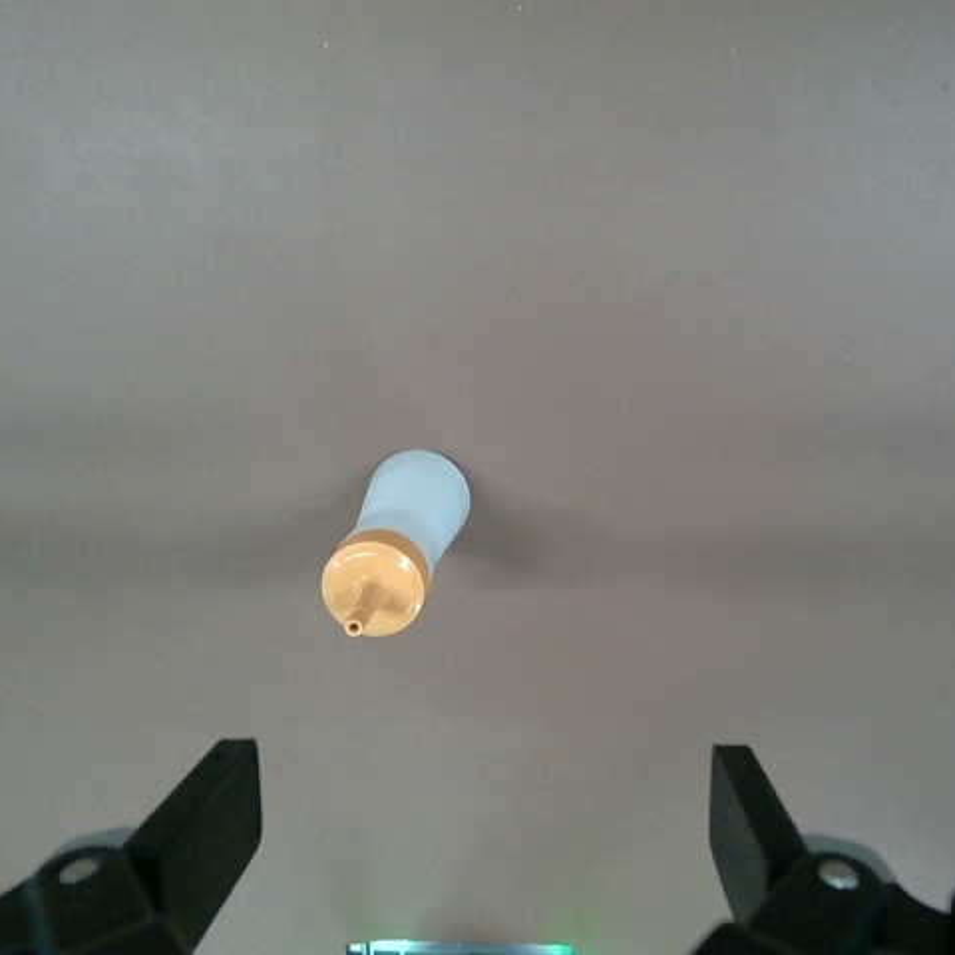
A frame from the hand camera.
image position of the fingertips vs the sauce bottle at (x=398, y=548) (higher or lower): Lower.
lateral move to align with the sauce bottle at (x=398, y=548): Left 5.9 centimeters.
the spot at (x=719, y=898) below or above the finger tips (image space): Below.
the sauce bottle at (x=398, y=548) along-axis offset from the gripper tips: 22.8 centimeters.
